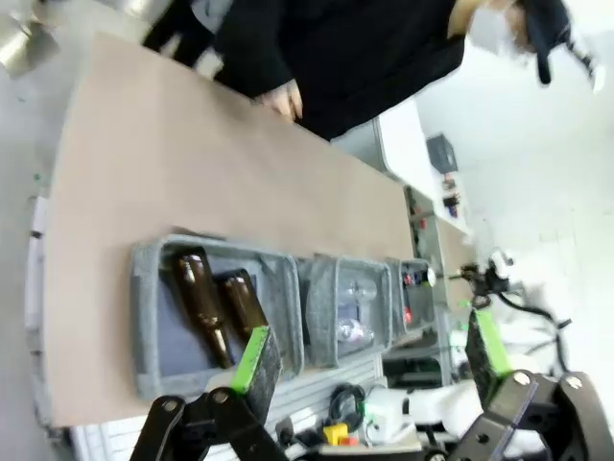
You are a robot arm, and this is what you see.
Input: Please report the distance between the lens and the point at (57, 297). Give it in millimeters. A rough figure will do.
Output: about 351 mm
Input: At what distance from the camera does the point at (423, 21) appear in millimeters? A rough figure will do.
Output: about 618 mm
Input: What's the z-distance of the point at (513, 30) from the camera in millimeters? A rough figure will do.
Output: about 556 mm
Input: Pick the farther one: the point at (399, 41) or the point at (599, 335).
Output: the point at (599, 335)
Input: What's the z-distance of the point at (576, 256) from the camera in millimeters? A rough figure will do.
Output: about 2715 mm
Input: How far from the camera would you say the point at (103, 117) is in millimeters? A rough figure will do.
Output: about 445 mm
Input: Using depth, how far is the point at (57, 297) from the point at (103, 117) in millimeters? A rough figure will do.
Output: about 273 mm
